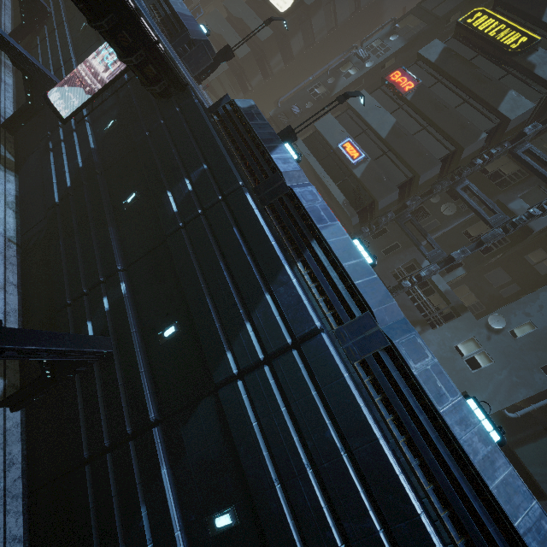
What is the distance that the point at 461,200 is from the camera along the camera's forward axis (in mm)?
19203

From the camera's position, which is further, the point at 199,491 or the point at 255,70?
the point at 255,70

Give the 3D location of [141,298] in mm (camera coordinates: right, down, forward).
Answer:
(-5017, 958, 10391)

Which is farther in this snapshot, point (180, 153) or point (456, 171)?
point (456, 171)

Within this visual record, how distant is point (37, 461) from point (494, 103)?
29.5 m

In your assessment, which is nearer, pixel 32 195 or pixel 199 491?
pixel 199 491

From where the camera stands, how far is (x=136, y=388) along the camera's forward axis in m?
9.05

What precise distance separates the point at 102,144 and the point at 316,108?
1810 cm

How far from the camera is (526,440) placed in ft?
51.3

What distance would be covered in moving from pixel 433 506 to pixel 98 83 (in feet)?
80.5

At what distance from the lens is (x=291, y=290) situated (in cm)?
814

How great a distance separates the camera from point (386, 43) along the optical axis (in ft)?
77.5

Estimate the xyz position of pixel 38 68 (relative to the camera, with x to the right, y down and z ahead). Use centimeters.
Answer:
(-1384, -1203, 1608)

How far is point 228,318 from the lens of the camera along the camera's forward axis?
8.60m

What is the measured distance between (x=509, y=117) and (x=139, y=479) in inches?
1013

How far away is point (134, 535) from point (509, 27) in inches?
1281

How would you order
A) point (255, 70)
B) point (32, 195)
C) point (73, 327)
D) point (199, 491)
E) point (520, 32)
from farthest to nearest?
1. point (255, 70)
2. point (520, 32)
3. point (32, 195)
4. point (73, 327)
5. point (199, 491)

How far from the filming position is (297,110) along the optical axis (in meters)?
24.4

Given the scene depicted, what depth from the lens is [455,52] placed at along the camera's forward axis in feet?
63.5

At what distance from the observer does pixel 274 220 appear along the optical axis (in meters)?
9.62

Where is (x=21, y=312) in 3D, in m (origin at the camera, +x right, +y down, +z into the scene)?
(-11.69, 1.81, 12.70)

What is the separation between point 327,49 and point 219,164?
34365 millimetres

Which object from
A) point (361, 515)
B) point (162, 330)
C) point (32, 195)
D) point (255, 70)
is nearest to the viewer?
point (361, 515)
